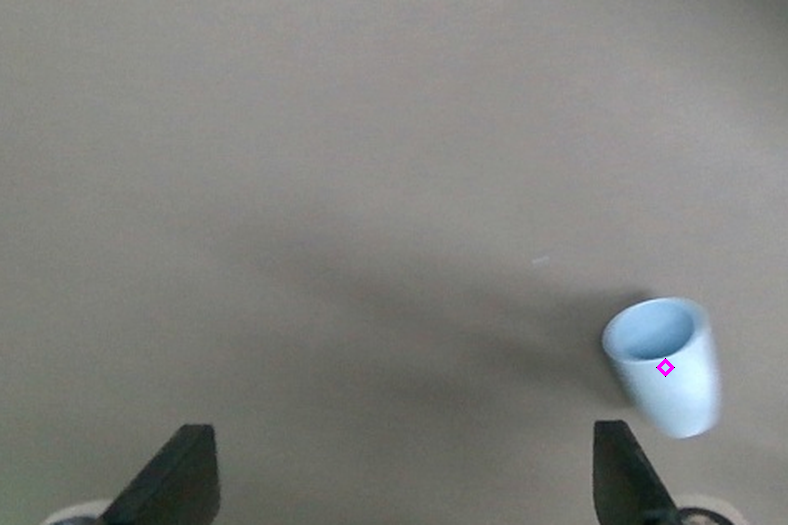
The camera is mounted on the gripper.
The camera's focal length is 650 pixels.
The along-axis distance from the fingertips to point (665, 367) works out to 34.3 cm.
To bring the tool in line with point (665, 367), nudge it right.
